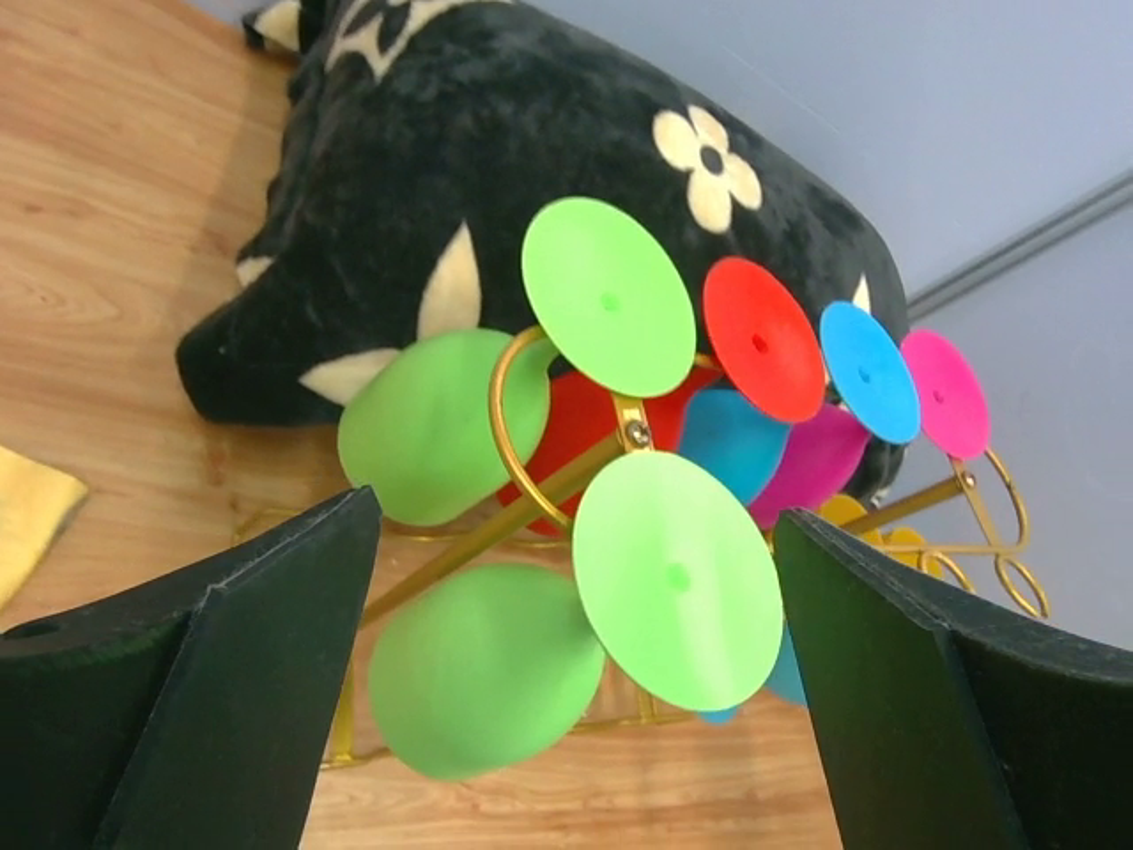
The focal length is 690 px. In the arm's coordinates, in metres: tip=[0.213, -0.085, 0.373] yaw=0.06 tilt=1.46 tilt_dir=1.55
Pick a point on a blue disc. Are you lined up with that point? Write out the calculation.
Blue disc: at (871, 376)
Where the gripper would land, going straight down: (219, 723)
Error right in the image ≈ 0.193 m
Error up in the image ≈ 0.140 m
Image right, in the arm's axes = (cos(yaw), sin(yaw)) = (cos(0.06), sin(0.06)) = (0.998, 0.060)
Image up, in the arm's axes = (-sin(yaw), cos(yaw)) = (-0.060, 0.998)
Move = error right * image right + error up * image up = 0.193 * (0.998, 0.060) + 0.140 * (-0.060, 0.998) = (0.184, 0.151) m
Goal = tip + move = (0.213, -0.085) + (0.184, 0.151) = (0.397, 0.066) m
Length of the move = sqrt(0.184^2 + 0.151^2) = 0.238 m
Lined up (within 0.02 m)? 0.238 >= 0.02, so no
